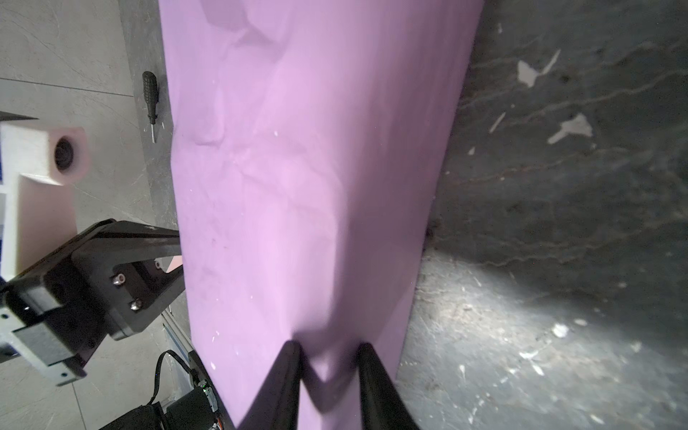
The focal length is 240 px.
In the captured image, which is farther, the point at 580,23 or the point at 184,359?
the point at 184,359

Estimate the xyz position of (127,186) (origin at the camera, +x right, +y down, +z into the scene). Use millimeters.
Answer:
(-445, -60, 532)

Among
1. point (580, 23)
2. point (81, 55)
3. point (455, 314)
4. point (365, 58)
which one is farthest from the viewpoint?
point (81, 55)

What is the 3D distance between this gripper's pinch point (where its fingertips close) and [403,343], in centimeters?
7.1

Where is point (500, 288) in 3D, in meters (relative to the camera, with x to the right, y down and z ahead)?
(0.076, 0.031, 0.108)

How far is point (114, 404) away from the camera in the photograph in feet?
1.91

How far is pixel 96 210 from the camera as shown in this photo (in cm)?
50.2

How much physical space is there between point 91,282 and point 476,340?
0.747ft

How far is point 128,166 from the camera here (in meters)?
0.53

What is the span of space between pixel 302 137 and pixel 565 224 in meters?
0.10

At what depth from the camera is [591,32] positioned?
79 millimetres

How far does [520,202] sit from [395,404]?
0.09 m

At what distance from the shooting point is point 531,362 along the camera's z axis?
10.4 cm

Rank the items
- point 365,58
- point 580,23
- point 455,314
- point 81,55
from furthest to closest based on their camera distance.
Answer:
point 81,55
point 455,314
point 580,23
point 365,58

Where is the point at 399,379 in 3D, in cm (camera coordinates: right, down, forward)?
(4.4, 9.7, 15.3)

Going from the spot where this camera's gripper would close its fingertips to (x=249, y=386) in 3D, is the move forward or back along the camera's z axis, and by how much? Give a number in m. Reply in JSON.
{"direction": "forward", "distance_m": 0.032}

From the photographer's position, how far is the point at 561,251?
9.2 centimetres

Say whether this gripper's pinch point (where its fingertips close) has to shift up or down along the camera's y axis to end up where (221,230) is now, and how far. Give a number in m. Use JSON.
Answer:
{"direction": "up", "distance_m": 0.043}

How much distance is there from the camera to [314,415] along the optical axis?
3.52 inches

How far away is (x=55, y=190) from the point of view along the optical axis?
6.12 inches

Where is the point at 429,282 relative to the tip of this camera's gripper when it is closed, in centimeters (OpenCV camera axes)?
(5.4, -1.7, 3.5)

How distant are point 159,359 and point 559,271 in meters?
0.56

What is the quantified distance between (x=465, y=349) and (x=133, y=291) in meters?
0.21

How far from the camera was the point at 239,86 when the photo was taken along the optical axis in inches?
3.31

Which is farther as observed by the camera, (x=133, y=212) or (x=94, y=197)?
(x=133, y=212)

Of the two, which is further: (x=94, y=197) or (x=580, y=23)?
(x=94, y=197)

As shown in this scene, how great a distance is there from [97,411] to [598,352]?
87.8 centimetres
